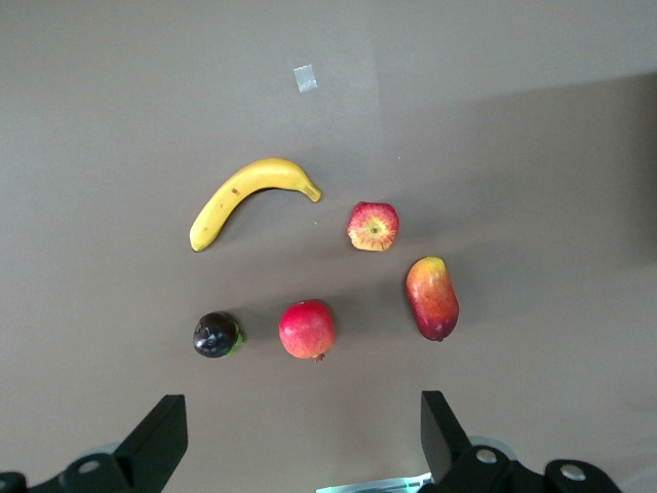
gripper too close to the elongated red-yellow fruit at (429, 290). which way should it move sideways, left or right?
Left

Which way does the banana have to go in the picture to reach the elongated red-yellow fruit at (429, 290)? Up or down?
Down

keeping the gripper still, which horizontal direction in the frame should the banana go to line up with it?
Right

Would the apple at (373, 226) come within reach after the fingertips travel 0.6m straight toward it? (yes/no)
Yes

